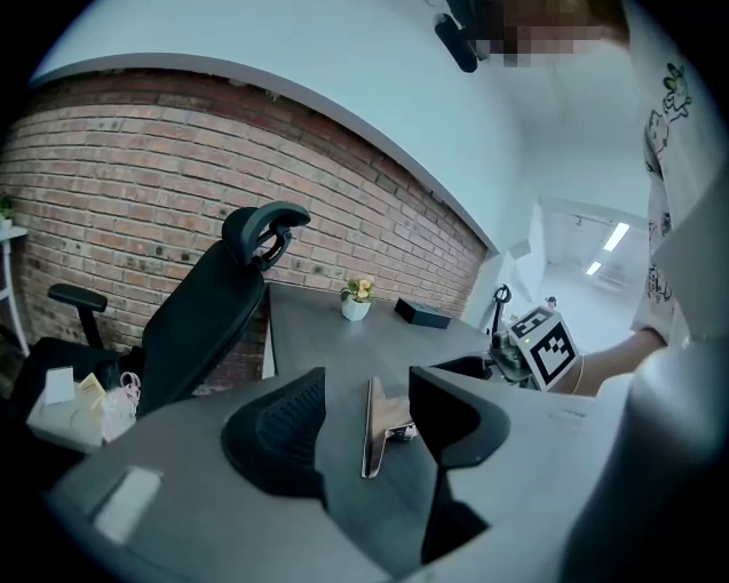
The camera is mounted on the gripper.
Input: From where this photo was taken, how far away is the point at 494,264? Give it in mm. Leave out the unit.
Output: 1405
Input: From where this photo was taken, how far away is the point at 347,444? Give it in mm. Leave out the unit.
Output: 170
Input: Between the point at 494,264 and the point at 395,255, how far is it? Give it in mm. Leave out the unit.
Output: 1203
